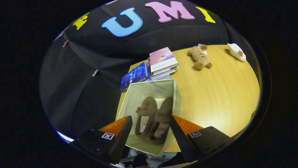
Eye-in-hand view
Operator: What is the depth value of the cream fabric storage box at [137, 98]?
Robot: 35.7 centimetres from the camera.
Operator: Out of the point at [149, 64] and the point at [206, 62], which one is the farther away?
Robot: The point at [149, 64] is more distant.
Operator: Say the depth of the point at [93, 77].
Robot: 72.4 centimetres from the camera.
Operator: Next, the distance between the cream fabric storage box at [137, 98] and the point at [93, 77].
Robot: Looks like 76.0 centimetres.
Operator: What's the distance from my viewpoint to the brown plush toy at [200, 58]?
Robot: It's roughly 35.3 centimetres from the lens.
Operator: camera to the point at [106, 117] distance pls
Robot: Approximately 73.1 centimetres.
